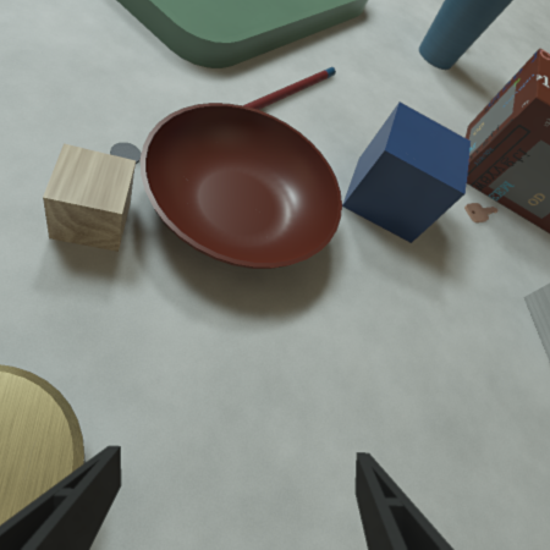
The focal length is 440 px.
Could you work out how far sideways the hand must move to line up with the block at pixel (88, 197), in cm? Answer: About 9.1 centimetres to the left, I think.
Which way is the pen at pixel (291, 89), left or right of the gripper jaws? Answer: Looks like right.
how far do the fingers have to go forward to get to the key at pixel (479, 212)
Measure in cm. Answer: 29.9 centimetres in the pointing direction.
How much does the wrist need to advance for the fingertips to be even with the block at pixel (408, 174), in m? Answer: 0.205 metres.
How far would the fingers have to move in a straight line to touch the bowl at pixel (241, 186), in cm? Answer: Roughly 23.2 centimetres.
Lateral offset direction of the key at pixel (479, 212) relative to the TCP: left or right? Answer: It's right for the key at pixel (479, 212).
